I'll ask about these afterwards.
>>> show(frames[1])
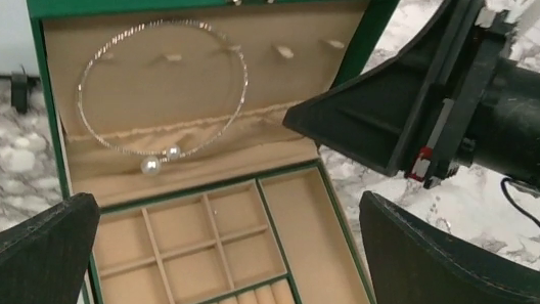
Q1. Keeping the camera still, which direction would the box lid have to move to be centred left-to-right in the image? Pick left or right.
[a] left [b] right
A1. b

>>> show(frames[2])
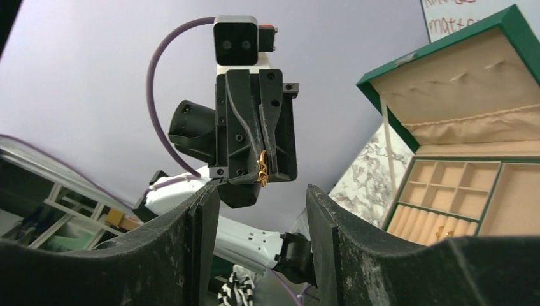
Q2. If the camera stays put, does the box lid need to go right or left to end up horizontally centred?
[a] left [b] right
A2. a

